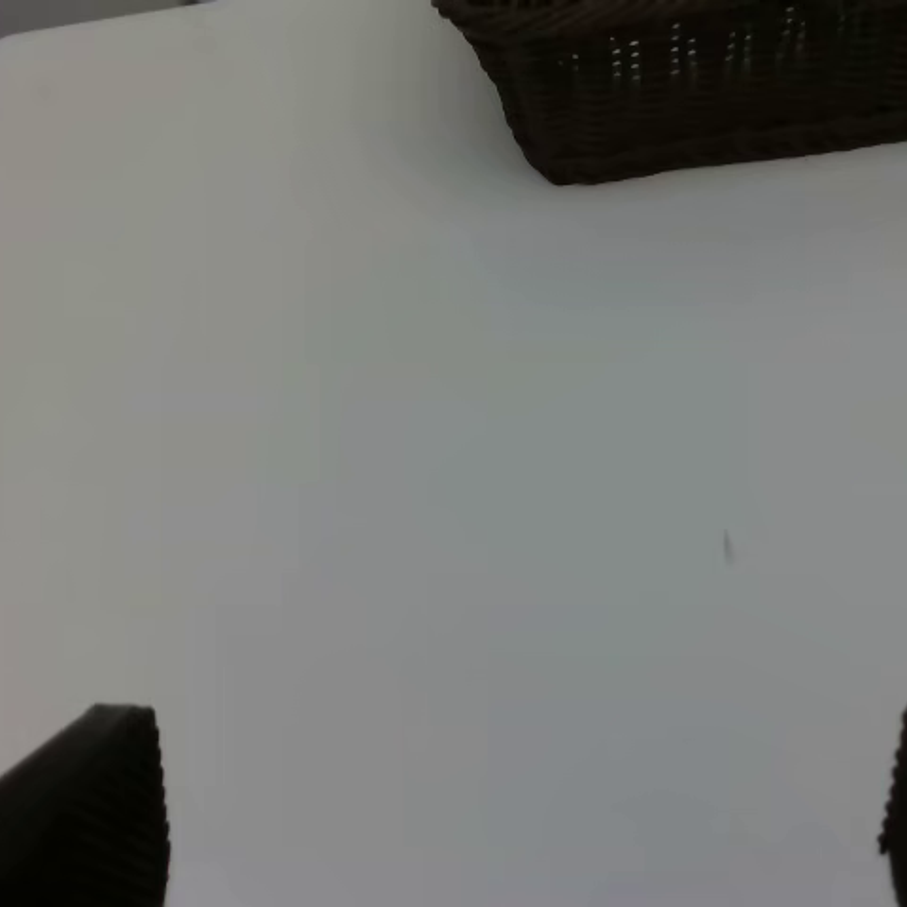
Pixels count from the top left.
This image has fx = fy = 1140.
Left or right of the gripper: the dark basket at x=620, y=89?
right
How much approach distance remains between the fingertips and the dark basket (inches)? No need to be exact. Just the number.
14
